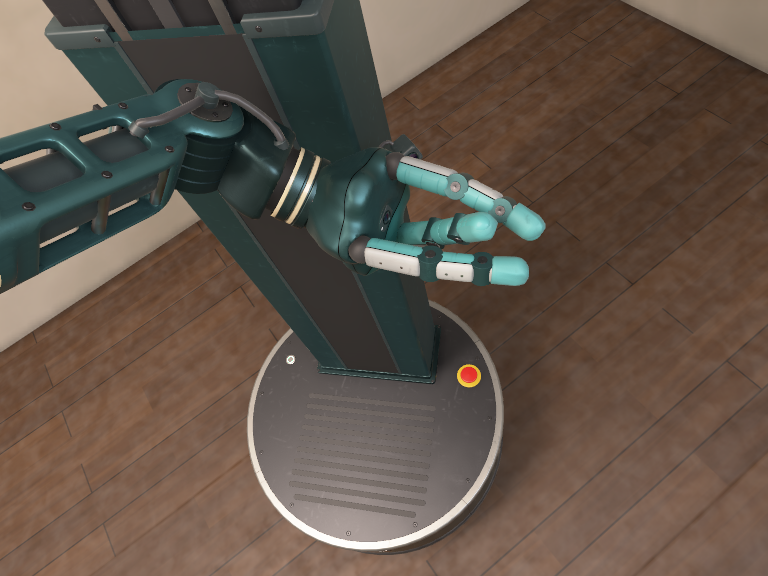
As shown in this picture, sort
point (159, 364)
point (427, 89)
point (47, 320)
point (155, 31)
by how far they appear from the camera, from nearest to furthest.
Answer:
point (155, 31) < point (159, 364) < point (47, 320) < point (427, 89)

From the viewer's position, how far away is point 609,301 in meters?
1.333

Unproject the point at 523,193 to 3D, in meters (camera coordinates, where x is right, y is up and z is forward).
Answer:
(0.411, 0.279, 1.536)

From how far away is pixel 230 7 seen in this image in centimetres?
37.6

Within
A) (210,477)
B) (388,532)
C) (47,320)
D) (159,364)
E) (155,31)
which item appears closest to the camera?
(155,31)

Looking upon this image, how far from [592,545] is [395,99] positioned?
1454 millimetres

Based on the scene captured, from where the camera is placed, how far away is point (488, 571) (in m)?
1.100

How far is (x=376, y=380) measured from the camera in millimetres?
1082

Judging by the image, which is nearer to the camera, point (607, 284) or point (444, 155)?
point (607, 284)

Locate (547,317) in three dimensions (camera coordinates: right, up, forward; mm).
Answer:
(421, -76, 1342)

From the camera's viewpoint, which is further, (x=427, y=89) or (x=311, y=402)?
(x=427, y=89)

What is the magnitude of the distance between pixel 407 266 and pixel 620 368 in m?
1.066

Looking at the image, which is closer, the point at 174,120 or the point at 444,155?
the point at 174,120

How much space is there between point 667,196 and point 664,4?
749 mm

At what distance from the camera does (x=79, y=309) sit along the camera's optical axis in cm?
162.6

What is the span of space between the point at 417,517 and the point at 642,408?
60.7cm

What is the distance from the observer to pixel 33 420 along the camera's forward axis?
1468 mm

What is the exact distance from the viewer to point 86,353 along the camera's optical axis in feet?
5.064

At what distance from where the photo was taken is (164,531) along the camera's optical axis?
1259 mm

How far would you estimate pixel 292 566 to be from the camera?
1172mm

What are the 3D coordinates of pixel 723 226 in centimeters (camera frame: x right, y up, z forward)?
(89.5, 16.2, 137.4)

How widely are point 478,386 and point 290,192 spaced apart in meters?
0.751

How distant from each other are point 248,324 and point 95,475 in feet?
1.790
